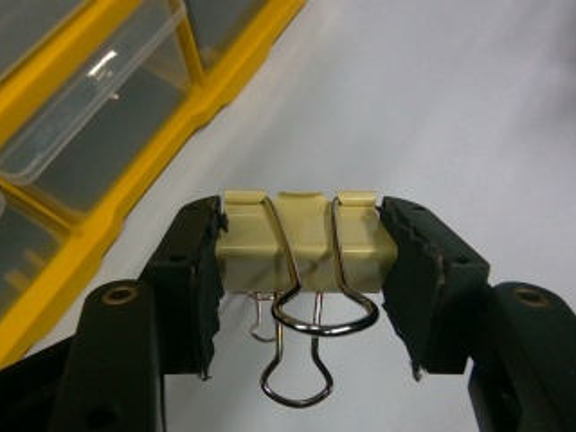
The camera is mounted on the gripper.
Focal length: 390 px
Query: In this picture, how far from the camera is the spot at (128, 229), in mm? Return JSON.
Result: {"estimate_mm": 245}
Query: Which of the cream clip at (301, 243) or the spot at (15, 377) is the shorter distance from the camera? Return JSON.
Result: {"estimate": "spot at (15, 377)"}
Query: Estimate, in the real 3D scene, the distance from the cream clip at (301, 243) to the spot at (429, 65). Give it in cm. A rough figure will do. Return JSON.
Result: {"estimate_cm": 26}
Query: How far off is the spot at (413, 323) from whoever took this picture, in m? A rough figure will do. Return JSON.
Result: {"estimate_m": 0.08}
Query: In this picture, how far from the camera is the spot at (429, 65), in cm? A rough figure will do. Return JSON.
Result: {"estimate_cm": 29}
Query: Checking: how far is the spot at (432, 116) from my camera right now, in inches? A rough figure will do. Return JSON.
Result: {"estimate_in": 11}
